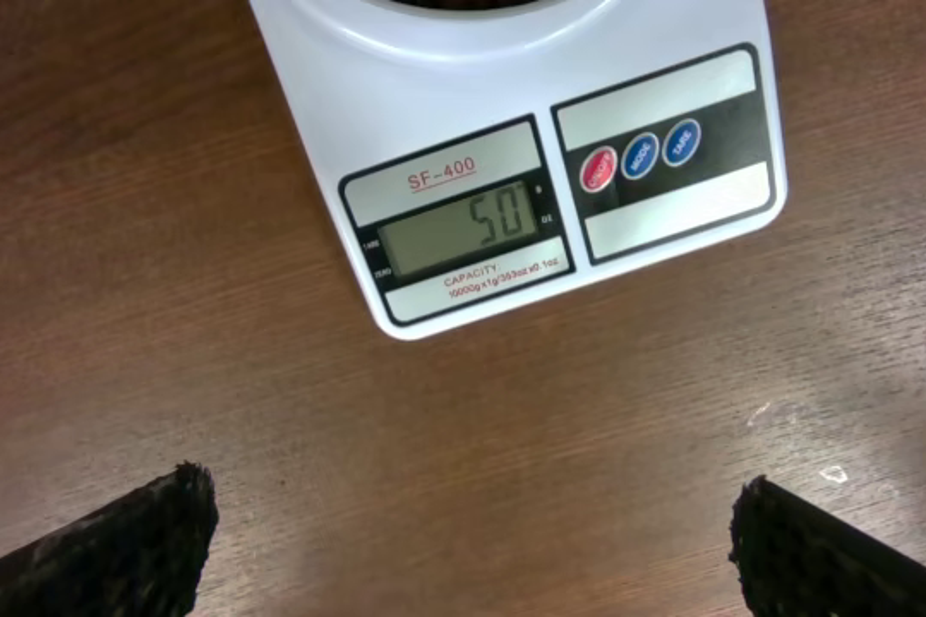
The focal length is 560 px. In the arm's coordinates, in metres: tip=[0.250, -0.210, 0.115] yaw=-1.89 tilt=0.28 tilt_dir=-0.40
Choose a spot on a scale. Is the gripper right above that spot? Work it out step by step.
Scale: pixel (542, 136)
Going straight down, the gripper lands at: (475, 338)
Gap right in the picture ≈ 0.021 m
Gap up in the picture ≈ 0.073 m
Picture right, in the arm's axes = (cos(yaw), sin(yaw)) = (cos(-1.89), sin(-1.89)) = (-0.314, -0.949)
Picture up, in the arm's axes = (-sin(yaw), cos(yaw)) = (0.949, -0.314)
Move = gap right × picture right + gap up × picture up = 0.021 × (-0.314, -0.949) + 0.073 × (0.949, -0.314) = (0.063, -0.043) m
New position = tip + move = (0.250, -0.210) + (0.063, -0.043) = (0.313, -0.253) m
Length of the move = √(0.063² + (-0.043)²) = 0.076 m
Lined up (within 0.02 m)? 0.076 ≥ 0.02, so no
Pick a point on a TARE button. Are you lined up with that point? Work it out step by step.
TARE button: pixel (683, 137)
Going straight down, the gripper lands at: (475, 338)
Gap right in the picture ≈ 0.068 m
Gap up in the picture ≈ 0.074 m
Picture right, in the arm's axes = (cos(yaw), sin(yaw)) = (cos(-1.89), sin(-1.89)) = (-0.314, -0.949)
Picture up, in the arm's axes = (-sin(yaw), cos(yaw)) = (0.949, -0.314)
Move = gap right × picture right + gap up × picture up = 0.068 × (-0.314, -0.949) + 0.074 × (0.949, -0.314) = (0.049, -0.088) m
New position = tip + move = (0.250, -0.210) + (0.049, -0.088) = (0.299, -0.298) m
Length of the move = √(0.049² + (-0.088)²) = 0.101 m
Lined up (within 0.02 m)? 0.101 ≥ 0.02, so no
